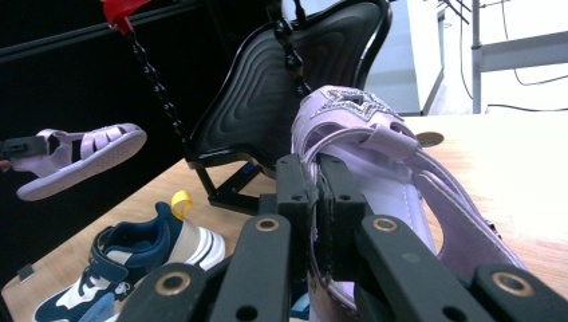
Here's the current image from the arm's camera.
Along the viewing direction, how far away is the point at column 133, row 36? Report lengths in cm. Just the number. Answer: 38.3
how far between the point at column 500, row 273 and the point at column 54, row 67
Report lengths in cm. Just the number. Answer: 133.3
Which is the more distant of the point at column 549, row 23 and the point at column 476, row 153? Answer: point at column 549, row 23
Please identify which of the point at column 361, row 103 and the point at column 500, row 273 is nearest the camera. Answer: point at column 500, row 273
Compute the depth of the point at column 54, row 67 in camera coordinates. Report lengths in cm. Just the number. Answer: 102.1
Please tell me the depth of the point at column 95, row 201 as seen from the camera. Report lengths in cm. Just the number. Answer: 116.1
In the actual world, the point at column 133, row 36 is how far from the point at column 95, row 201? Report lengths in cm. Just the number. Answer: 101.0
